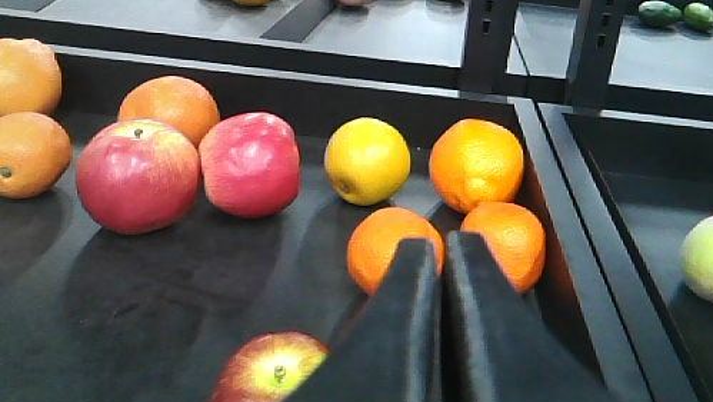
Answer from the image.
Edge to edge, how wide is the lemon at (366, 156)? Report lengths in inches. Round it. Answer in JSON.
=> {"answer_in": 3}
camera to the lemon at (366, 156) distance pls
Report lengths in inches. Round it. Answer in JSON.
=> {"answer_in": 26}
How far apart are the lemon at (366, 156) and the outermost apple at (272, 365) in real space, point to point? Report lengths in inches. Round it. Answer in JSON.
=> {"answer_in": 12}
